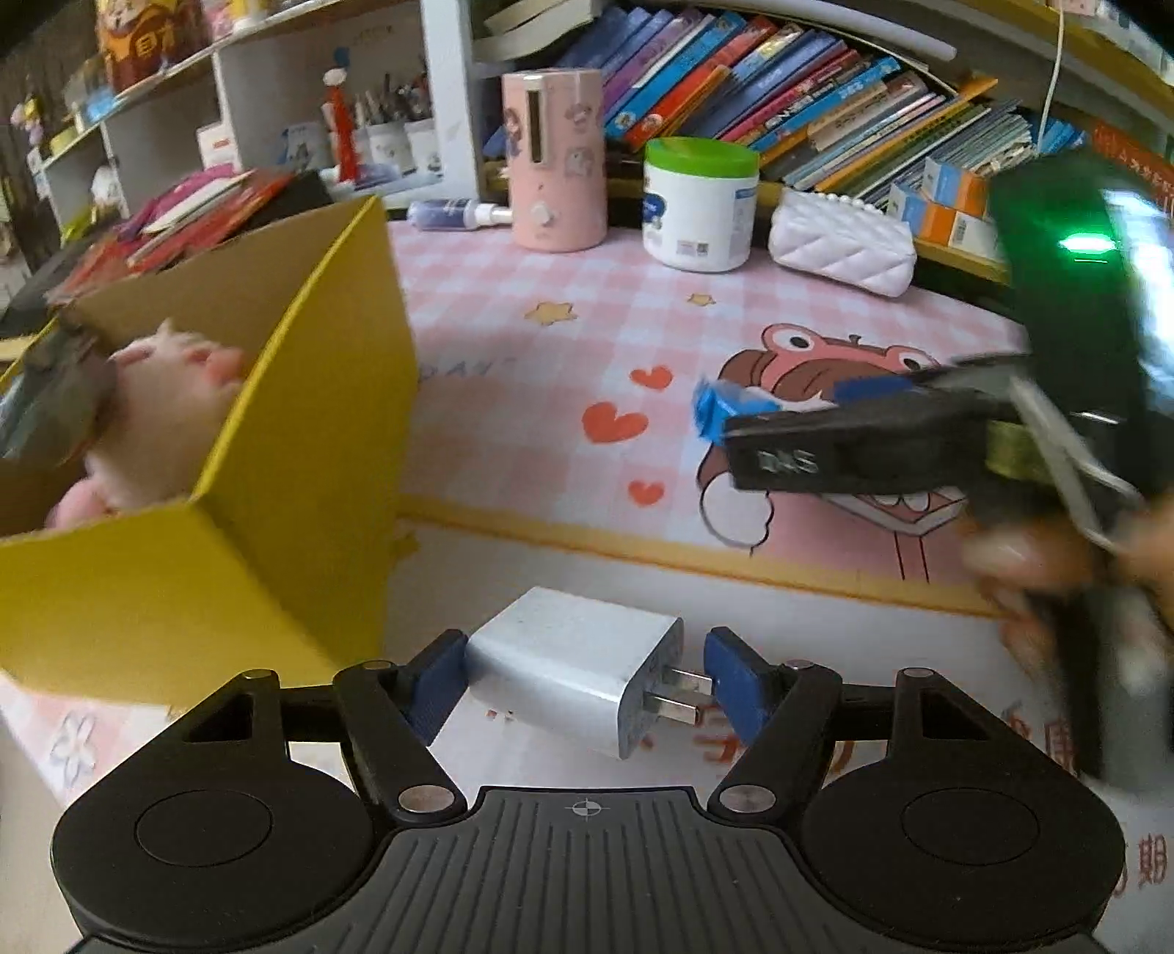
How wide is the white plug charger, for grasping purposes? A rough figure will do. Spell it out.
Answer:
Five centimetres.
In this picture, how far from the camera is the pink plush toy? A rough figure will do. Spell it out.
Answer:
Seventeen centimetres.
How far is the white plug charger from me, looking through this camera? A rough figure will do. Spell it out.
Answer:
Thirteen centimetres.
